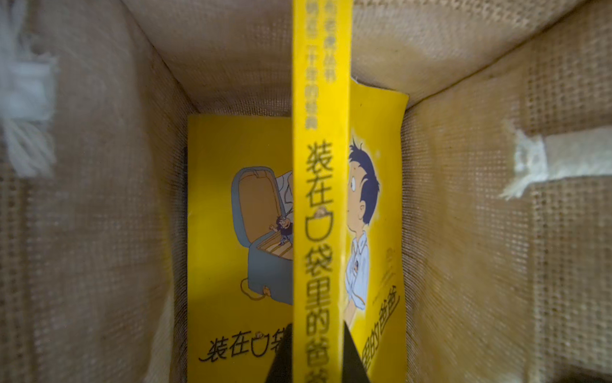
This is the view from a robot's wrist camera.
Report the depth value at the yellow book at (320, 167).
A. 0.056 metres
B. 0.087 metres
A

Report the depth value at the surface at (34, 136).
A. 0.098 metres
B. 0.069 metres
B

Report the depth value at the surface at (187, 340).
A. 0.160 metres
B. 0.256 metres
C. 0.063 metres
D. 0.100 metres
A

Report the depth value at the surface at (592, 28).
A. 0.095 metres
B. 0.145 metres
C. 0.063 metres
C

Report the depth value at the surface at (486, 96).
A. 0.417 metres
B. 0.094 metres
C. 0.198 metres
B

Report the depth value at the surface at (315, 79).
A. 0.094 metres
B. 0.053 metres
B

